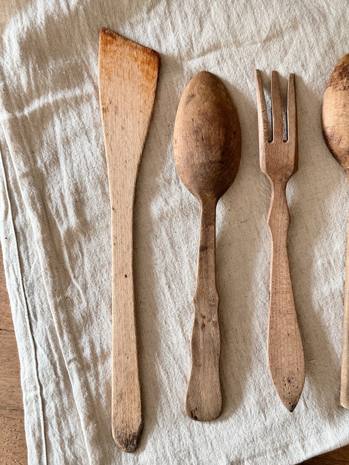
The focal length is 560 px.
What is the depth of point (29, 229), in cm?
42.2
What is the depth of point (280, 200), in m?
0.402
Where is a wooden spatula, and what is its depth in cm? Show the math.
Position in the image: (124, 162)
Edges: (124, 38), (124, 448)
Size in pixels = 448 - 38 = 410 px
Real size ~ 30.6 cm
Depth = focal length * real size / size in pixels = 560 * 30.6 / 410 = 41.8 cm
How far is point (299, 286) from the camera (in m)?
0.407
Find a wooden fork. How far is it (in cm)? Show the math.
Position in the image: (278, 225)
Edges: (275, 72), (289, 409)
Size in pixels = sqrt((289 - 275)**2 + (409 - 72)**2) = 337 px
Real size ~ 24.2 cm
Depth = focal length * real size / size in pixels = 560 * 24.2 / 337 = 40.2 cm
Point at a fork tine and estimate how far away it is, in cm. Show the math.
Position in the image: (261, 109)
Edges: (257, 69), (265, 142)
Size in pixels = sqrt((265 - 257)**2 + (142 - 69)**2) = 73 px
Real size ~ 5.4 cm
Depth = focal length * real size / size in pixels = 560 * 5.4 / 73 = 41.4 cm
